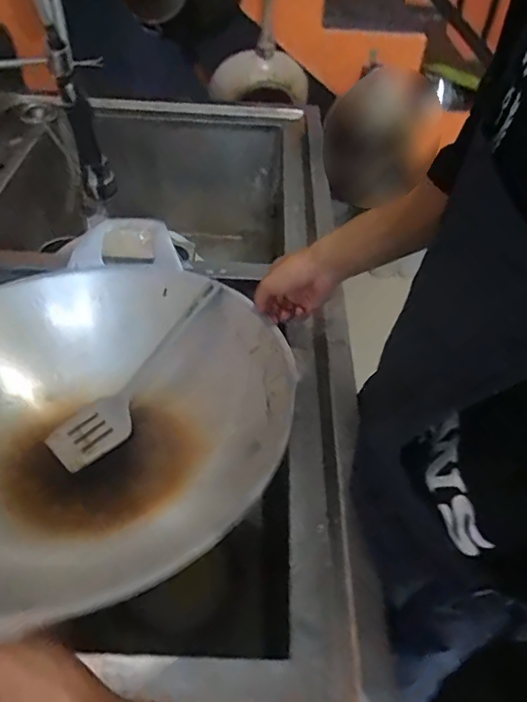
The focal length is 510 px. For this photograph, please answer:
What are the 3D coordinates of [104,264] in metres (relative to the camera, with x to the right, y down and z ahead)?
(-0.241, -0.132, 0.773)

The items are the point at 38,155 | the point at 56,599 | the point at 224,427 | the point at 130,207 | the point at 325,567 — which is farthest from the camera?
the point at 130,207

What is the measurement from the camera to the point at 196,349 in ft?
2.35

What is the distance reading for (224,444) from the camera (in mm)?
610

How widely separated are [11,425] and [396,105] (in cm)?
149.2

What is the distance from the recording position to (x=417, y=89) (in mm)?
1621

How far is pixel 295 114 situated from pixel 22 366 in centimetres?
84.5

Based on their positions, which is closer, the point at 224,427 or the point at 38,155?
the point at 224,427

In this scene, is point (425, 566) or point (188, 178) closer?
point (425, 566)

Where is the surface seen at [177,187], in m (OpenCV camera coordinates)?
(-0.241, -0.458, 1.427)

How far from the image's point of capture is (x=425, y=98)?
1.64 meters

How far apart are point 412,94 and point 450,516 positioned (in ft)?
5.37

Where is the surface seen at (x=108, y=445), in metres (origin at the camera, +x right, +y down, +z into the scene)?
(-0.212, 0.129, 0.697)

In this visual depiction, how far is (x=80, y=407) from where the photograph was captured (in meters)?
0.72

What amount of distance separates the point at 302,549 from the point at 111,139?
1015 millimetres

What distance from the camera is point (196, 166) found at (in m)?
1.42

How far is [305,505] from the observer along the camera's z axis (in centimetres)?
54.1

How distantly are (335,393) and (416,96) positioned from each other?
139.3 centimetres

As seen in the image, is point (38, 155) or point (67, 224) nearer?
point (38, 155)

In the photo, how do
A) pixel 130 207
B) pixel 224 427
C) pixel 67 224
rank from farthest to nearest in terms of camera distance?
pixel 130 207 → pixel 67 224 → pixel 224 427

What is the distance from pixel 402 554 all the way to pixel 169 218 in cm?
124.8

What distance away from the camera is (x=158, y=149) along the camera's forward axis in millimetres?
1290

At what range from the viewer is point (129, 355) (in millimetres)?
751
